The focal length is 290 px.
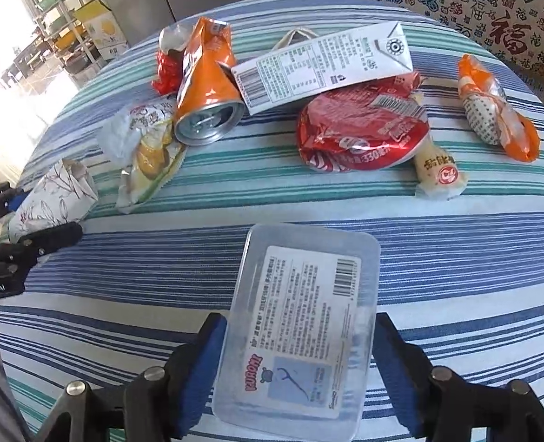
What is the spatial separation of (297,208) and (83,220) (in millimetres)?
182

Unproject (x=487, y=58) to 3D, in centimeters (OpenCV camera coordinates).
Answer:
(25.5, -20.9, 23.2)

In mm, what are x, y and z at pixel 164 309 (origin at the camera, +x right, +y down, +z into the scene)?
(-66, 53, 159)

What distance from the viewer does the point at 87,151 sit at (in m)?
0.26

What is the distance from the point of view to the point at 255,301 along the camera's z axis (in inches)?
4.15

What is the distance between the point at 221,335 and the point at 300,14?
39.7cm

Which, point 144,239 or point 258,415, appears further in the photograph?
point 144,239

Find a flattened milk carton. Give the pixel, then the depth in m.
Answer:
[326,64], 0.163 m

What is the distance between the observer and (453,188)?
0.476ft

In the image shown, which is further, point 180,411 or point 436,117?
point 436,117

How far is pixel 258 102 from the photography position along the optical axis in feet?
0.61

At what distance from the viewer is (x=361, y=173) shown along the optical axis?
179mm

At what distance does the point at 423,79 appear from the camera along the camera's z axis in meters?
0.22

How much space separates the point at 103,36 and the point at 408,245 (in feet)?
6.30

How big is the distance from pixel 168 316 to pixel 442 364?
15.8 centimetres

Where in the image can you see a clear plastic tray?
(302, 329)

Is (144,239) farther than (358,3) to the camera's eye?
No

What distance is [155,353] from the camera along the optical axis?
0.15 meters

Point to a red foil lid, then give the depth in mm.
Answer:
(363, 129), 135 mm

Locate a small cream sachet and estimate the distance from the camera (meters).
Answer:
(440, 173), 0.145 meters

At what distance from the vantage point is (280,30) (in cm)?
29.7
